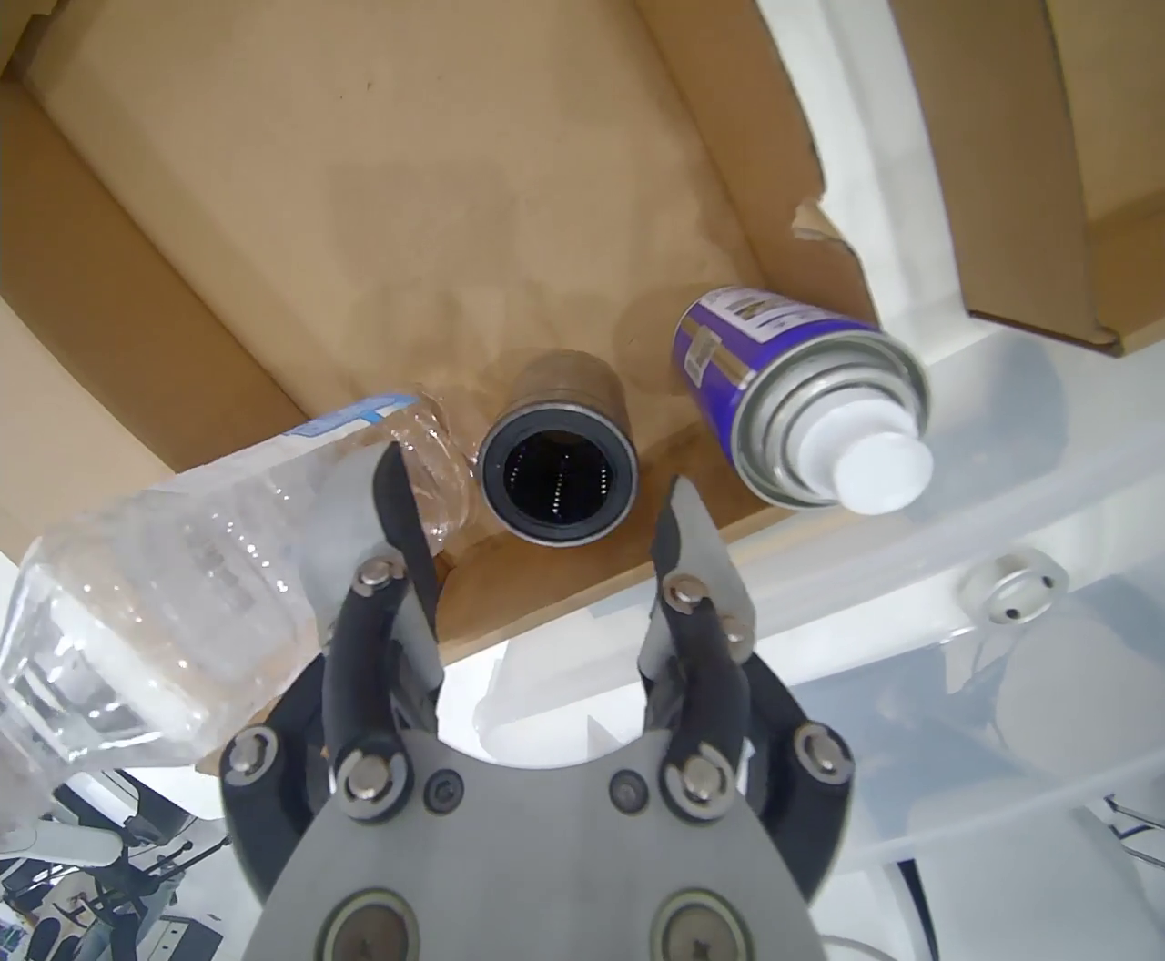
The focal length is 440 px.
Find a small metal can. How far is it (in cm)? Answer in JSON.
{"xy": [815, 405], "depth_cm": 8.3}
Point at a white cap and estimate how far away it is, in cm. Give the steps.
Location: (856, 449)
Edges: (805, 409), (919, 494)
Apparent size = sqrt((919 - 805)^2 + (494 - 409)^2) = 142 px
True size ≈ 2.6 cm
Depth = focal length * true size / apparent size = 440 * 2.6 / 142 = 8.1 cm
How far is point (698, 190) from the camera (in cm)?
15.0
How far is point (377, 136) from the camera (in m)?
0.150
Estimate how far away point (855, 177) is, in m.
0.147
